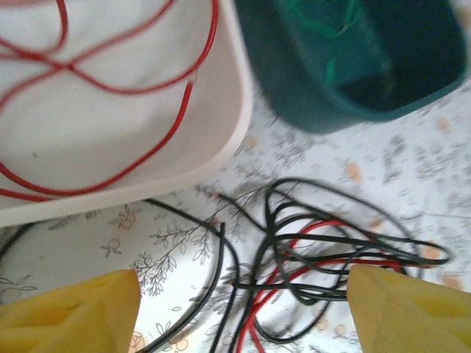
With a forward move of 6 cm, do the fingertips end up beyond where they'd be level with the green tray at (295, 81)? Answer yes or no.
Answer:
no
Is the green tray at (295, 81) offset to the right relative to the end effector? Answer yes or no.
Answer:
yes
Does 8 cm of forward motion overshoot the white tray at (240, 118), in terms of where the gripper's fingertips end up? Answer yes or no.
Answer:
yes
